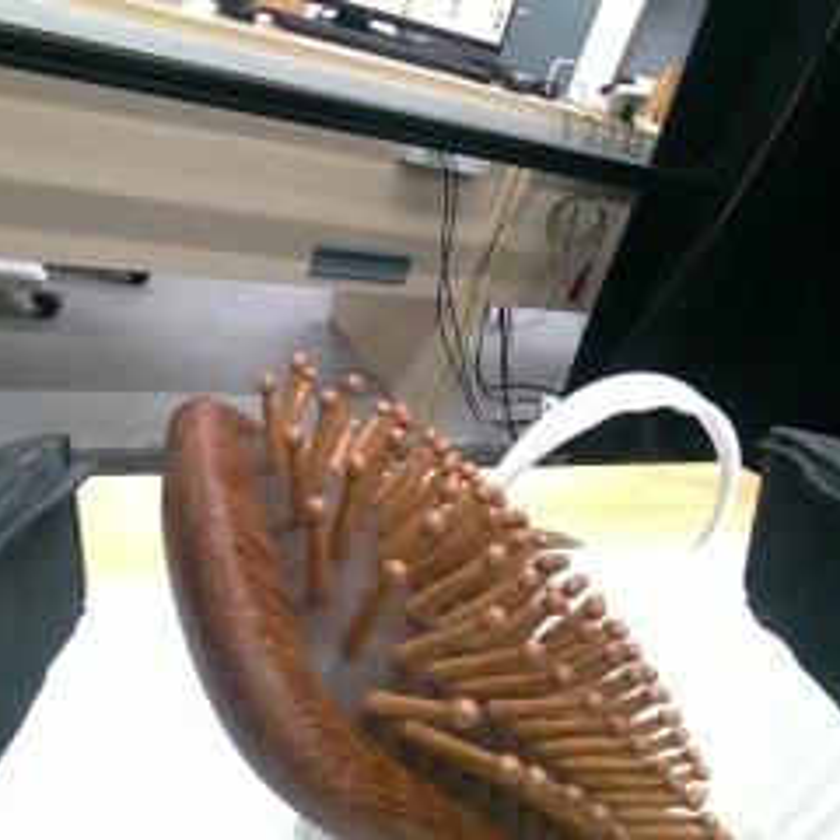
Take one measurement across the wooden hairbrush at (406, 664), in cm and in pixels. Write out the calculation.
Actual size: about 4.1 cm
Edge pixels: (274, 790), (541, 537)
Apparent size = sqrt((541 - 274)^2 + (790 - 537)^2) = 368 px
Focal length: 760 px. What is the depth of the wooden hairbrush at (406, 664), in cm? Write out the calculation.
Distance from the camera = focal length * actual size / apparent size = 760 * 4.1 / 368 = 8.5 cm
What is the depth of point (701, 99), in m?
1.189
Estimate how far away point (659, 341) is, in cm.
133.6
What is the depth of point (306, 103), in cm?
94.4
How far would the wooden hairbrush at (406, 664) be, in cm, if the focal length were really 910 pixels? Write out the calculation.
Distance from the camera = focal length * actual size / apparent size = 910 * 4.1 / 368 = 10.1 cm
